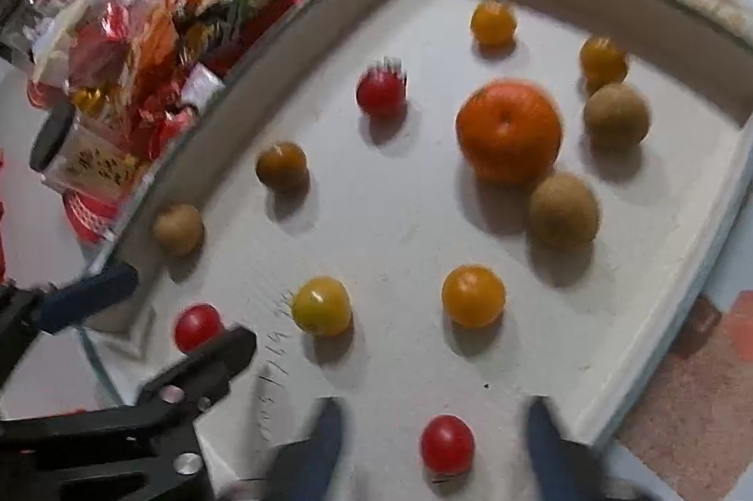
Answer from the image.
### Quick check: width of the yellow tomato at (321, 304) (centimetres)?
Looks like 2.1 cm.

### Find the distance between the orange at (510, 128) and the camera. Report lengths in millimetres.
Roughly 132 mm.

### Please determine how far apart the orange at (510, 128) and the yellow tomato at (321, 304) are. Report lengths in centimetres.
8.9 cm or so.

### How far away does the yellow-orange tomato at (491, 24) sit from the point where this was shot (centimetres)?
Approximately 16.4 cm.

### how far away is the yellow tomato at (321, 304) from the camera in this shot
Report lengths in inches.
Roughly 5.8 in from the viewpoint.

